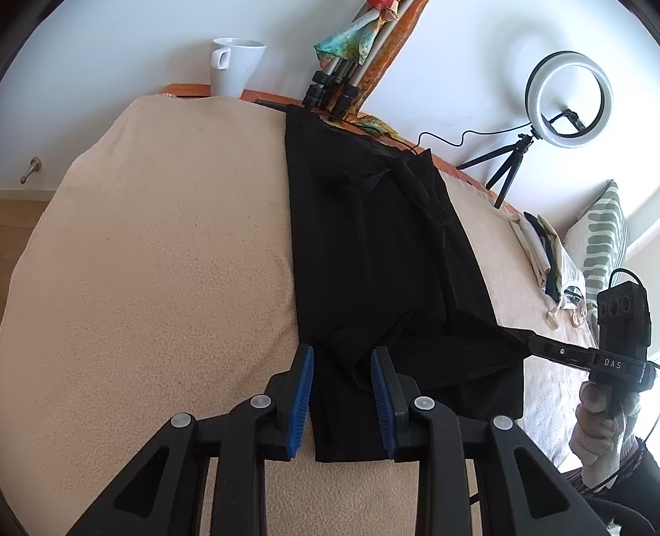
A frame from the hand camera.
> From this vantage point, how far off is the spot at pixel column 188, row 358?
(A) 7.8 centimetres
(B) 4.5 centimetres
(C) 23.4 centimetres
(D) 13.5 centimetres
D
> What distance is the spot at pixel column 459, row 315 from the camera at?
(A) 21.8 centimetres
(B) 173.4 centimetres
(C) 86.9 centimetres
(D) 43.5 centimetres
A
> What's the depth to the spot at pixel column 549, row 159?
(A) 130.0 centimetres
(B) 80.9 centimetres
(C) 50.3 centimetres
C
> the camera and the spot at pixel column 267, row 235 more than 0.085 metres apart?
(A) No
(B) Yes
B
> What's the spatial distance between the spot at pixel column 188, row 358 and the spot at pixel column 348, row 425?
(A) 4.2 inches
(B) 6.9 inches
A
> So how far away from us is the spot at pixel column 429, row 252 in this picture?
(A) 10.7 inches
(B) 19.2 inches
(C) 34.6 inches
A
